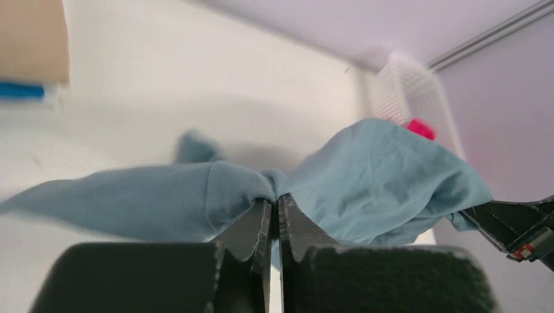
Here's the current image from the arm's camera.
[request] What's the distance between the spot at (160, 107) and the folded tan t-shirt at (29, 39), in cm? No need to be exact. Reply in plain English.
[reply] Around 16 cm.
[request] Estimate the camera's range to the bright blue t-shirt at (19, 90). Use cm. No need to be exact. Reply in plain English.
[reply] It's roughly 28 cm from the lens.
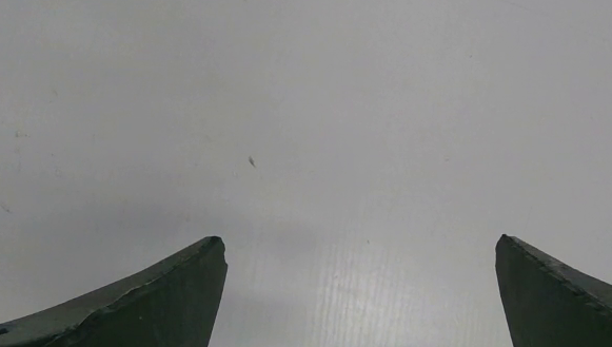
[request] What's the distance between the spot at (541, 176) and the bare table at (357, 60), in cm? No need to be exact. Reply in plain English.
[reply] Around 16 cm.
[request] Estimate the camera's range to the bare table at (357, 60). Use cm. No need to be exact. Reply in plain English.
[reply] It's roughly 31 cm from the lens.
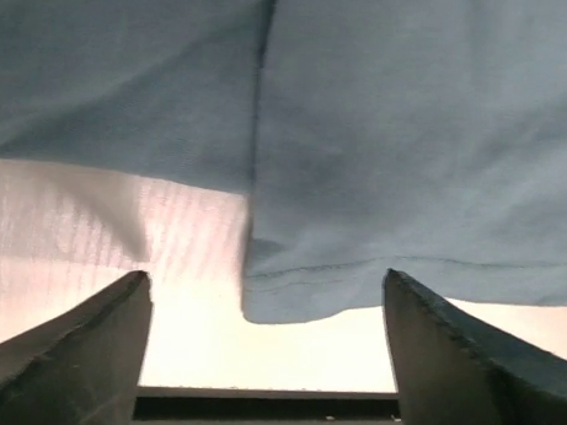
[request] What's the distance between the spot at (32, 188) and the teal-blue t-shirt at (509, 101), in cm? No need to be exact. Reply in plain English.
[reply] Around 13 cm.
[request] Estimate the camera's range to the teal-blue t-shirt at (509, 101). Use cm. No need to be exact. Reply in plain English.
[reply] It's roughly 15 cm from the lens.
